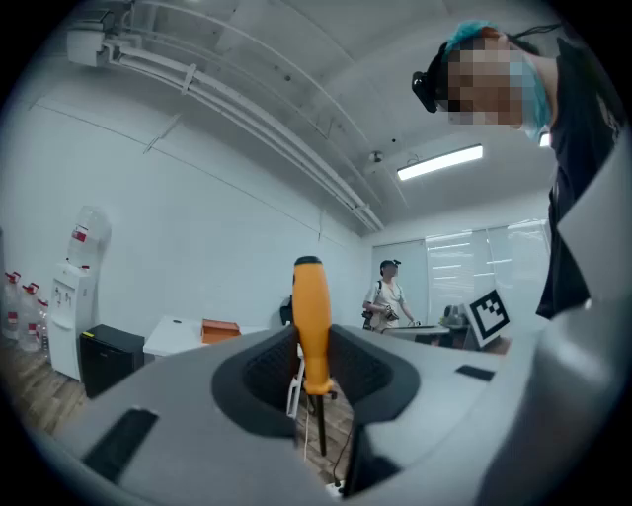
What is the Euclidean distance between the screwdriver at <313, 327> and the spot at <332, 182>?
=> 225 cm
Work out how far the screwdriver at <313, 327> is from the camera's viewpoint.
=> 10 cm
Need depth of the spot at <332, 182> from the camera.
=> 206 cm
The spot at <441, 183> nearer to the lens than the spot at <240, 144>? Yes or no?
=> no
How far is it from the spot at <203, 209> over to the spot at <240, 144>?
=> 105 cm
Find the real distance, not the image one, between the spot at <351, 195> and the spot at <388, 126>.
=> 138 cm
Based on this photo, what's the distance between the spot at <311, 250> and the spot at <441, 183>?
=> 307 cm
